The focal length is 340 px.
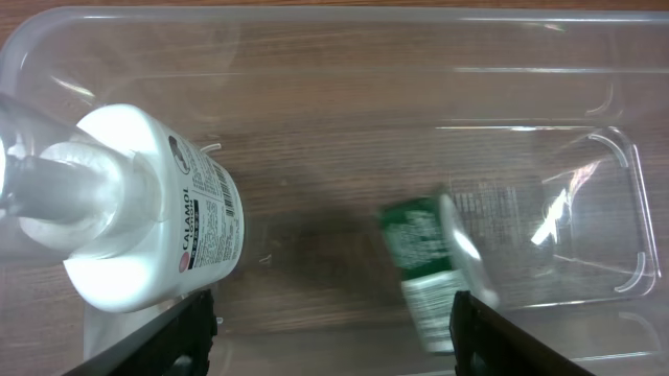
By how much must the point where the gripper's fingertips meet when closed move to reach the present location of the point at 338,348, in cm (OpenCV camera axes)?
(0.3, 5.5, 9.3)

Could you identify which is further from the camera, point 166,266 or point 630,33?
point 630,33

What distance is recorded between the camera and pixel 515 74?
22.5 cm

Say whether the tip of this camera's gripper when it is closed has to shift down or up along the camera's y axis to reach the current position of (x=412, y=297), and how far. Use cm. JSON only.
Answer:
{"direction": "down", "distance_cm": 2.7}

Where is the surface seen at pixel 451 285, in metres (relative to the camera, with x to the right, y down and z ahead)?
(0.062, 0.052, 0.181)

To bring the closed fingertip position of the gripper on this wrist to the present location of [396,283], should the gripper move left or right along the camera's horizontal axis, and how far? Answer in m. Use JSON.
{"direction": "right", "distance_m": 0.036}

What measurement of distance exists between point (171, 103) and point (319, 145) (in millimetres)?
91

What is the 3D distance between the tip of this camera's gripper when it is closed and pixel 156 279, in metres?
0.051

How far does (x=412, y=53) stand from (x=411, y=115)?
0.043 metres

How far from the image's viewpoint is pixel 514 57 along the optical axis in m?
0.227

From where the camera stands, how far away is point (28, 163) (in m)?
0.061

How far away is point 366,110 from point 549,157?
4.82 inches

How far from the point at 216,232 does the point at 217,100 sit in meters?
0.105

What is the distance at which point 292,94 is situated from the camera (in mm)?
209

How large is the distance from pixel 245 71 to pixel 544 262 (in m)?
0.218

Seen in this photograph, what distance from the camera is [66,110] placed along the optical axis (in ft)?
0.641

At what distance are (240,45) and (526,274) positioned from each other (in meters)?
0.225

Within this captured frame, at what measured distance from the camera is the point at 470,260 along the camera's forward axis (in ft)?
0.662

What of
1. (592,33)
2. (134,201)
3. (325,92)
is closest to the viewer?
(134,201)

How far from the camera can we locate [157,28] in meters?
0.208

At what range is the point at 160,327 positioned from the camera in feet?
0.233

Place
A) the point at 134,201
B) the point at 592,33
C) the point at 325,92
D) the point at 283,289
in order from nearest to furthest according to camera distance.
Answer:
the point at 134,201 → the point at 283,289 → the point at 325,92 → the point at 592,33

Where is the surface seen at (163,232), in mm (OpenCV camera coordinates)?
(-48, 12, 95)

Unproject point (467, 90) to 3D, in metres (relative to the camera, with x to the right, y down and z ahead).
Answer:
(0.086, -0.064, 0.220)

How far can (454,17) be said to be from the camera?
0.228 meters

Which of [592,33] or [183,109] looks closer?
[183,109]

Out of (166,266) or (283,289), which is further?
(283,289)
